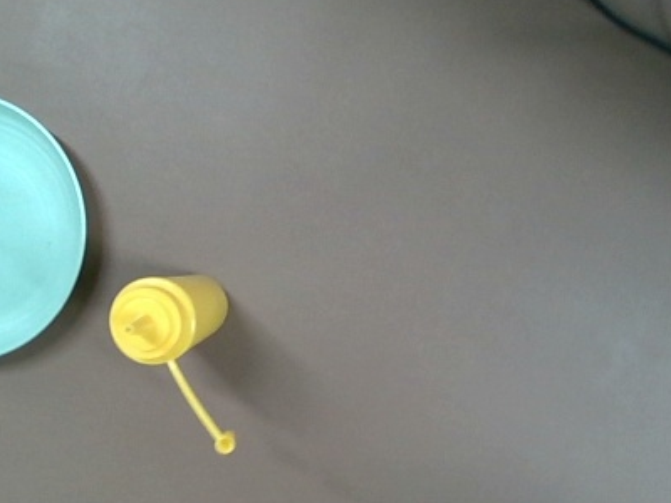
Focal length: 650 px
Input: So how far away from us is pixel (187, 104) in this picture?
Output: 481 millimetres
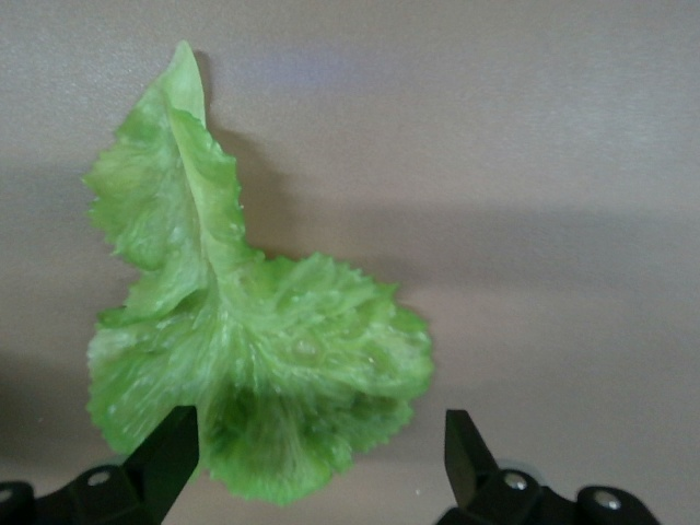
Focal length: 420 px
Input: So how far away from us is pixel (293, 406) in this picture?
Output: 164 millimetres
